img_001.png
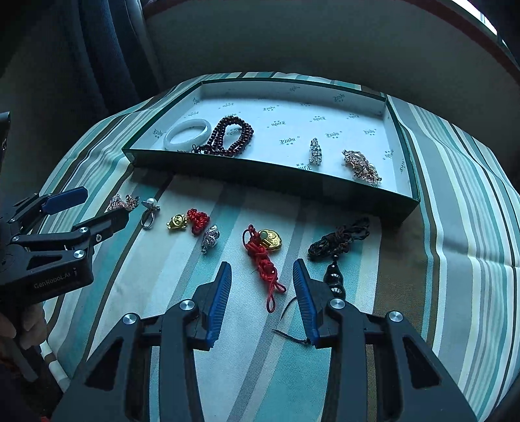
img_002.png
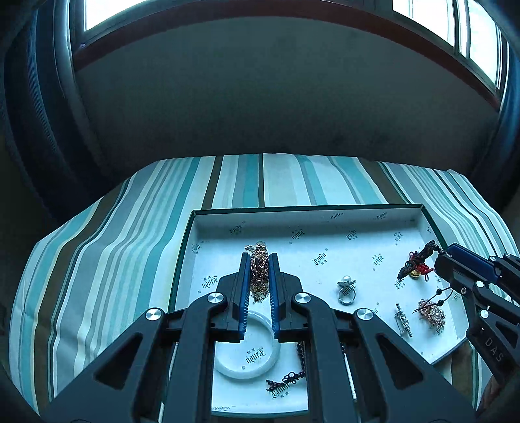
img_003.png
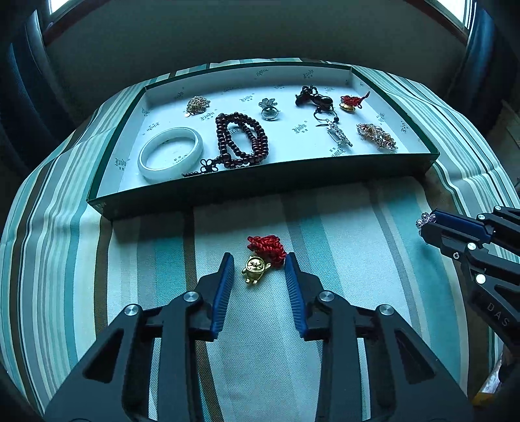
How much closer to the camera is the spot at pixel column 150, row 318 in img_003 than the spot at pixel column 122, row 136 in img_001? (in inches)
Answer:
9.0 inches
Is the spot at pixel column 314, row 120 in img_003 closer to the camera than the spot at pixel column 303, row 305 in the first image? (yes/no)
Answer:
no
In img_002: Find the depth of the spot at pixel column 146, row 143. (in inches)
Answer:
~23.3 inches
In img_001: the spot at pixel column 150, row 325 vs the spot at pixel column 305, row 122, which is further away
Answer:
the spot at pixel column 305, row 122
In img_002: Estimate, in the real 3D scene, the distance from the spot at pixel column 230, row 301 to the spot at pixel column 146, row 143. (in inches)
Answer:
~27.5 inches
